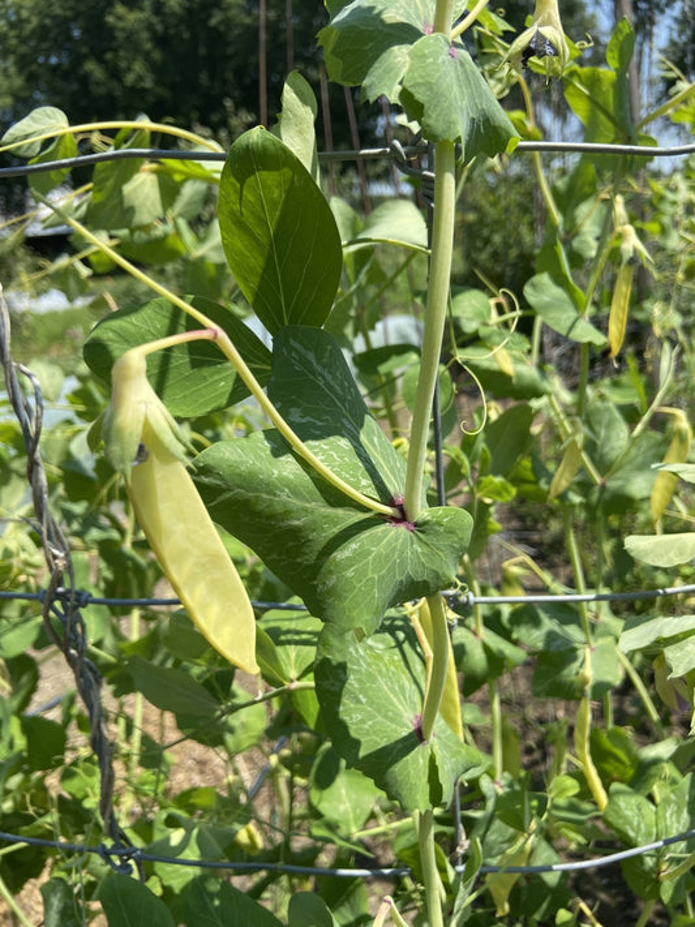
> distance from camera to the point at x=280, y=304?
Roughly 34.6cm.
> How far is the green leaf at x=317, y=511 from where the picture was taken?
Roughly 32.7cm.
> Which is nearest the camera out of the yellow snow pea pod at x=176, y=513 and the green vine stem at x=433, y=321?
The yellow snow pea pod.
